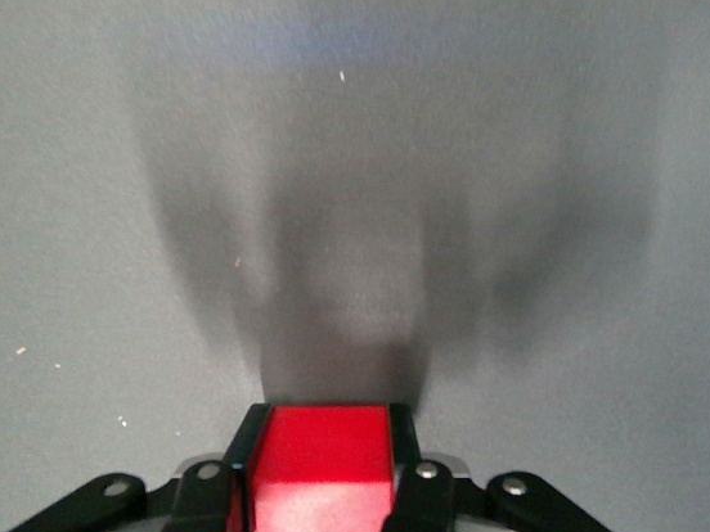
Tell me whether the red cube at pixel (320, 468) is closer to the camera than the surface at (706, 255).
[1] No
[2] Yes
[2]

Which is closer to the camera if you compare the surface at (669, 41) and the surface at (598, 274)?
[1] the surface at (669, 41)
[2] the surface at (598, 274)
[1]

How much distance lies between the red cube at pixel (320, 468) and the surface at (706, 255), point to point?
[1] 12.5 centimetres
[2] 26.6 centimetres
[1]

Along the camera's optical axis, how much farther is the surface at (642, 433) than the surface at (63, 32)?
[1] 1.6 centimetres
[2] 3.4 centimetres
[2]

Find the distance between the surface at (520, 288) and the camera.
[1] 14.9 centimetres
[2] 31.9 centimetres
[1]

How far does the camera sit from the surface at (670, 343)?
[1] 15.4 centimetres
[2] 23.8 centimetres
[1]

